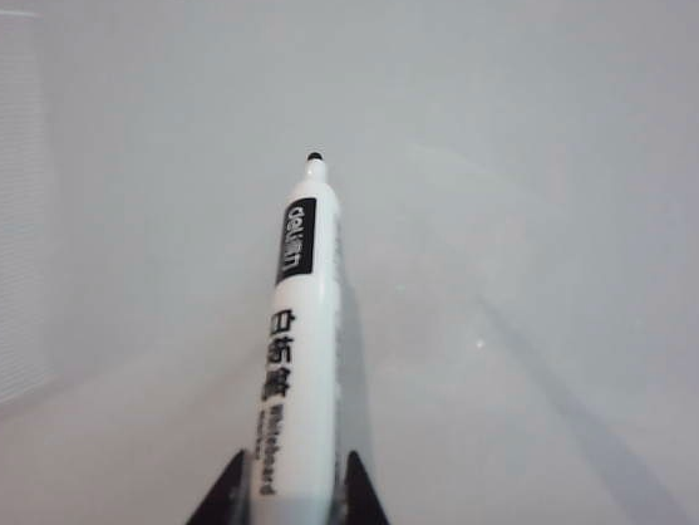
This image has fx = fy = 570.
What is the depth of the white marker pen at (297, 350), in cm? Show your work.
True size ≈ 1.4 cm
Opposite edges: (267, 349), (338, 352)
Size in pixels = √((338 − 267)² + (352 − 349)²) = 71 px
Depth = focal length × true size ÷ size in pixels = 570 × 1.4 ÷ 71 = 11.2 cm
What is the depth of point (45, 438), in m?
0.338
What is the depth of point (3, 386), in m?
0.347
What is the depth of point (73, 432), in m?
0.323
